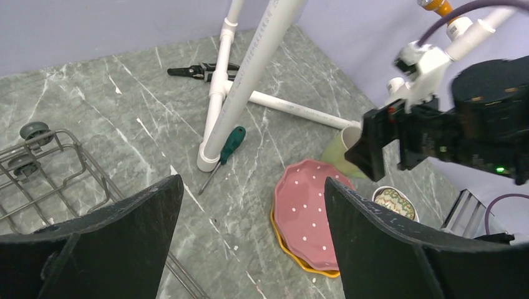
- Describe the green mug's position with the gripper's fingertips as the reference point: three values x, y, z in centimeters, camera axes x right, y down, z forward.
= (16.9, -4.2, 38.2)
